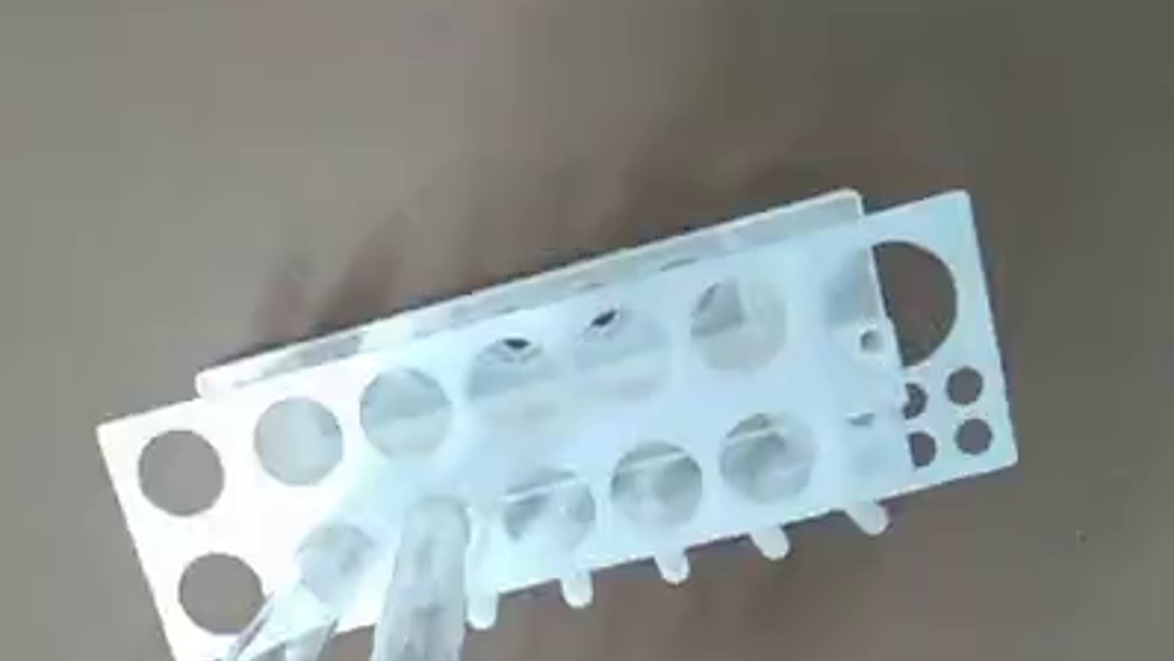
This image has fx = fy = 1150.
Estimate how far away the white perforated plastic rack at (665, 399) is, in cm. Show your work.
Real size ≈ 22.2 cm
Edge pixels: (138, 559), (992, 325)
Apparent size = √((992 − 138)² + (559 − 325)²) = 885 px
Distance from the camera = focal length × real size ÷ apparent size = 1150 × 22.2 ÷ 885 = 28.8 cm
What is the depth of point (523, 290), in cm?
34.6
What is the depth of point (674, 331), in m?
0.279
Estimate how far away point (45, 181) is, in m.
0.374
